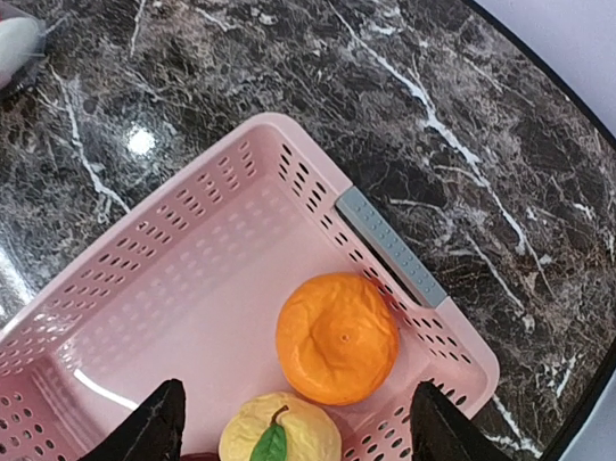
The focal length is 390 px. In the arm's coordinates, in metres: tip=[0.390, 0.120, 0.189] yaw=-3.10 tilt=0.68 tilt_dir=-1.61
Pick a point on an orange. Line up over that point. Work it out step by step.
Orange: pixel (336, 327)
Where the gripper would land: (285, 344)
Offset right in the image ≈ 0.029 m
Offset up in the image ≈ 0.010 m
Image right, in the arm's axes = (cos(yaw), sin(yaw)) = (cos(-3.10), sin(-3.10)) = (-0.999, -0.042)
Image up, in the arm's axes = (-sin(yaw), cos(yaw)) = (0.042, -0.999)
Move = offset right × image right + offset up × image up = 0.029 × (-0.999, -0.042) + 0.010 × (0.042, -0.999) = (-0.029, -0.011) m
Target = tip + move = (0.390, 0.120) + (-0.029, -0.011) = (0.361, 0.109) m
Length of the move = √((-0.029)² + (-0.011)²) = 0.031 m
Lined up before the move (within 0.02 m)? 0.031 ≥ 0.02, so no
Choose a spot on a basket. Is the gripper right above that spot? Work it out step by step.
Basket: pixel (177, 295)
Where the gripper would land: (285, 344)
Offset right in the image ≈ -0.076 m
Offset up in the image ≈ 0.027 m
Image right, in the arm's axes = (cos(yaw), sin(yaw)) = (cos(-3.10), sin(-3.10)) = (-0.999, -0.042)
Image up, in the arm's axes = (-sin(yaw), cos(yaw)) = (0.042, -0.999)
Move = offset right × image right + offset up × image up = -0.076 × (-0.999, -0.042) + 0.027 × (0.042, -0.999) = (0.077, -0.024) m
Target = tip + move = (0.390, 0.120) + (0.077, -0.024) = (0.467, 0.096) m
Length of the move = √(0.077² + (-0.024)²) = 0.081 m
Lined up (within 0.02 m)? 0.081 ≥ 0.02, so no
